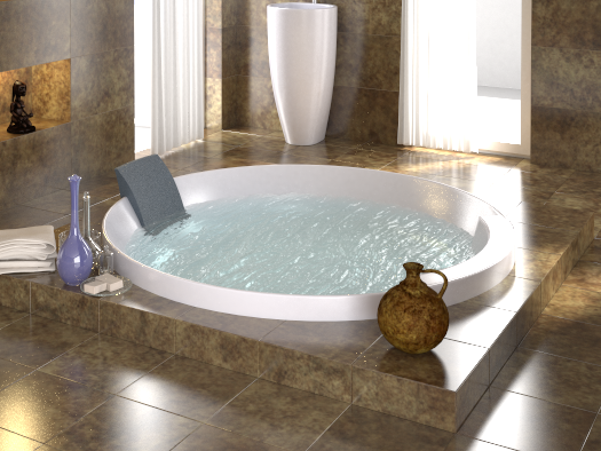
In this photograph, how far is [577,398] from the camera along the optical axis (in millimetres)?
3474

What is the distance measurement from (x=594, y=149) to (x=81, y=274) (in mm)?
3384

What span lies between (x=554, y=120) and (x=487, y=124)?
132cm

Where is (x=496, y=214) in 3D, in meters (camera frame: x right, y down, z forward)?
(0.86, -0.06, 4.60)

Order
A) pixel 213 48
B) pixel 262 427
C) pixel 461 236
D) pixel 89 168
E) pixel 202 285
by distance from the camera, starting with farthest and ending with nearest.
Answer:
pixel 213 48, pixel 89 168, pixel 461 236, pixel 202 285, pixel 262 427

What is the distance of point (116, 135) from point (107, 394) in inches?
107

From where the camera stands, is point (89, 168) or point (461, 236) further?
point (89, 168)

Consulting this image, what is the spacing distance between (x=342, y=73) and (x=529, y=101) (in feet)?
3.98

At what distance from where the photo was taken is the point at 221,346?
358cm

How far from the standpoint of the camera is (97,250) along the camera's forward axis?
13.2 ft

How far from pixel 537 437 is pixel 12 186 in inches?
118

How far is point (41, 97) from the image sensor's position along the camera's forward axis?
555cm

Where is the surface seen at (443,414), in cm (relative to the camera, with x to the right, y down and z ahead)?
(42, 53, 325)

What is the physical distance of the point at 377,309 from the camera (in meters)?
3.69

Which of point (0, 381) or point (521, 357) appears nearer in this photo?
point (0, 381)

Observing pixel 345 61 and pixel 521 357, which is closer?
pixel 521 357

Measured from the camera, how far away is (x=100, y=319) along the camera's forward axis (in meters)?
3.82

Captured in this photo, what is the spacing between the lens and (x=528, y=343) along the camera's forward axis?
3843 mm

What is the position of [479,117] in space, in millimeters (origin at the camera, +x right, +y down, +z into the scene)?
(1342, -800, 7607)

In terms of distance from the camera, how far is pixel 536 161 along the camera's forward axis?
6207mm

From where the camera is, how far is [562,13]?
586 centimetres

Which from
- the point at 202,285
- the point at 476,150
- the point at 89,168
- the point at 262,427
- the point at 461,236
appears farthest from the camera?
the point at 476,150

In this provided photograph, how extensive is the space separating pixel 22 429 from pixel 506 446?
1.42 meters
